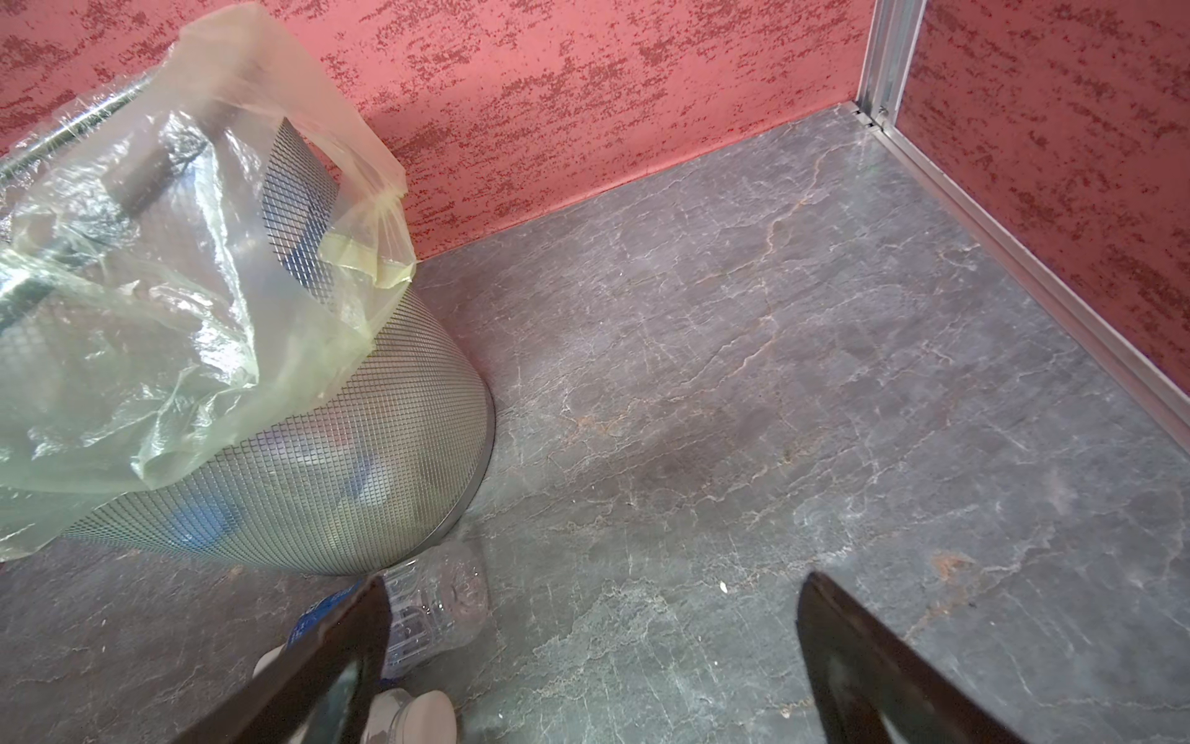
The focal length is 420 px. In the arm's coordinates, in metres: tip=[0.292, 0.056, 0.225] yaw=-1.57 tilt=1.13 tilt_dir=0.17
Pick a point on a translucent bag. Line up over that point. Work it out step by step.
Translucent bag: at (162, 289)
Where the gripper would land: (699, 656)
Gap right in the image ≈ -0.134 m
Gap up in the image ≈ 0.089 m
Image right, in the arm's axes = (cos(yaw), sin(yaw)) = (cos(-1.57), sin(-1.57)) = (0.001, -1.000)
Image up, in the arm's axes = (-sin(yaw), cos(yaw)) = (1.000, 0.001)
Move = gap right × image right + gap up × image up = -0.134 × (0.001, -1.000) + 0.089 × (1.000, 0.001) = (0.089, 0.134) m
Target = tip + move = (0.292, 0.056) + (0.089, 0.134) = (0.381, 0.190) m
Length of the move = √(0.089² + 0.134²) = 0.161 m
Already lined up (within 0.02 m)? 0.161 ≥ 0.02, so no
